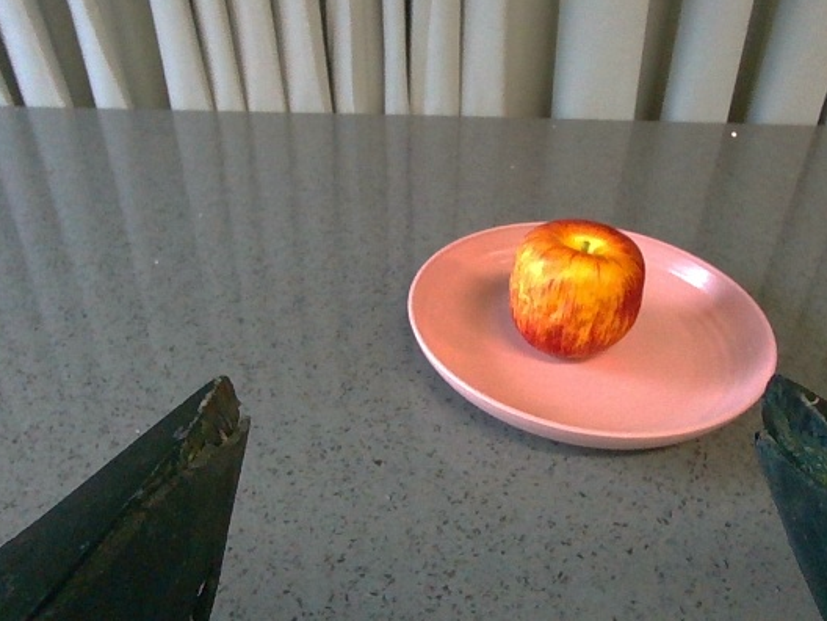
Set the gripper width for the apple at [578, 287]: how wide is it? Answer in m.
Just about 0.067 metres.
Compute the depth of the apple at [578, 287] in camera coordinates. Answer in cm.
Looks like 30.4 centimetres.
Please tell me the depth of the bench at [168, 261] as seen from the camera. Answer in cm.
Roughly 43.6 centimetres.
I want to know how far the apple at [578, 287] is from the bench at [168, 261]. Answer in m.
Best guess: 0.288 metres.
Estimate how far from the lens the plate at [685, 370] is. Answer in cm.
33.0 centimetres or so.
